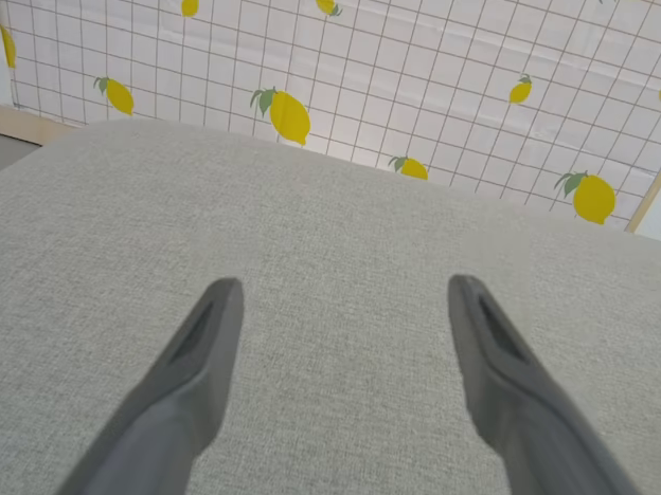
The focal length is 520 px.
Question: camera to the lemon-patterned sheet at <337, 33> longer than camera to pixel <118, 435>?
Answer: yes

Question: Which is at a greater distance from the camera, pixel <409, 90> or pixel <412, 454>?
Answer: pixel <409, 90>

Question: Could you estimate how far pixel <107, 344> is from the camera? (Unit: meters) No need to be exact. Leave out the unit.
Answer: 0.24

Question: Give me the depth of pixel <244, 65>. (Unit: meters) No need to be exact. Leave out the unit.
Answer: 0.94

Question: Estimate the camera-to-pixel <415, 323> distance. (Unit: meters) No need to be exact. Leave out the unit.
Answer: 0.28

